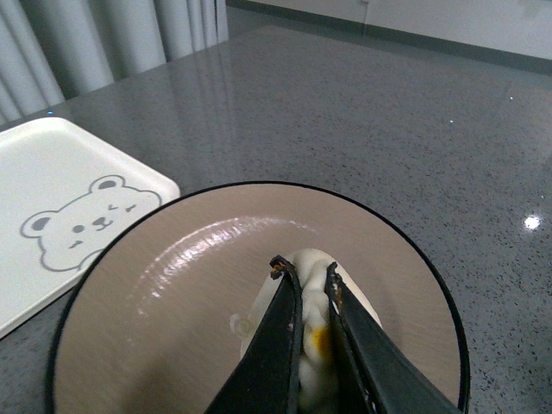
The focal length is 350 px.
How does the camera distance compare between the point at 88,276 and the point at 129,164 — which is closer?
the point at 88,276

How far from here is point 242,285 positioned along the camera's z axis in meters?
0.24

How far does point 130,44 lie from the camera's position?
21.78 inches

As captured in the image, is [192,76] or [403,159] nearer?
[403,159]

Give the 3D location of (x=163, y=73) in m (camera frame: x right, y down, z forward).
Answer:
(-0.195, -0.241, 0.595)

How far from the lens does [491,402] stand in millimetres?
198

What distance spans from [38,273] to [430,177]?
0.37 m

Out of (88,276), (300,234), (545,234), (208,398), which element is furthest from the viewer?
(545,234)

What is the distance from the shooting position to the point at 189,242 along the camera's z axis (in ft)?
0.83

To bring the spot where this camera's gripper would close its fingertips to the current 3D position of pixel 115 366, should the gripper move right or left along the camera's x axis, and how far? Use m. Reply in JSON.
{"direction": "left", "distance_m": 0.097}

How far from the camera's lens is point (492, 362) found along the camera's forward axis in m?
0.21

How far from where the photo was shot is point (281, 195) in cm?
27.1

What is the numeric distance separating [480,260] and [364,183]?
0.13 metres

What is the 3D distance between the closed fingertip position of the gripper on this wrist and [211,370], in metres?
0.13

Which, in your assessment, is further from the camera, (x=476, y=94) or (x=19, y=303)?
(x=476, y=94)

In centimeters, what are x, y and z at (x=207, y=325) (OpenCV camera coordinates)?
(-4.4, 7.3, 22.1)

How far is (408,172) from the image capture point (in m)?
0.36

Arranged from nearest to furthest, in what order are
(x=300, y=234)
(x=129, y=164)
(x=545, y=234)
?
(x=300, y=234) < (x=545, y=234) < (x=129, y=164)

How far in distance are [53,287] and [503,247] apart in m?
0.36

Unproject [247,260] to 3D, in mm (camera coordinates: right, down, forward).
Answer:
(-20, 36, 253)

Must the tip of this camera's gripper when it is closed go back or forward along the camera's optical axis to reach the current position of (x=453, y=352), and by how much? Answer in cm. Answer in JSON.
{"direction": "forward", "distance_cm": 7.7}

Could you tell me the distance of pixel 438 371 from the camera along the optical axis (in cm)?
17.5

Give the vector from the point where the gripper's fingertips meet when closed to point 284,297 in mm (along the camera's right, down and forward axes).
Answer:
(-7, -1, -20)

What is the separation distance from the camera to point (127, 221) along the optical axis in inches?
12.47

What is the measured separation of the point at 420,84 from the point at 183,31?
1.358ft

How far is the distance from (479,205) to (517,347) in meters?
0.14

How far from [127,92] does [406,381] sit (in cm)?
58.1
